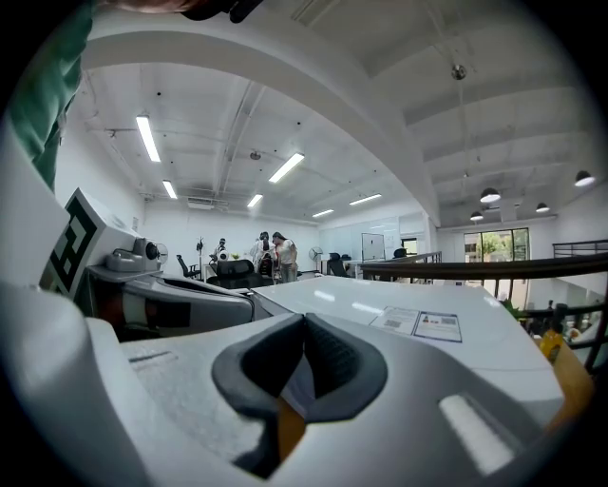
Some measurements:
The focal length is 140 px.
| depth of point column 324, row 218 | 543.0 centimetres |
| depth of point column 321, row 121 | 213.7 centimetres |
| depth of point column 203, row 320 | 9.7 centimetres |
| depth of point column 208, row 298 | 10.3 centimetres |
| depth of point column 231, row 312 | 11.3 centimetres |
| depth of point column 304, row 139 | 255.5 centimetres |
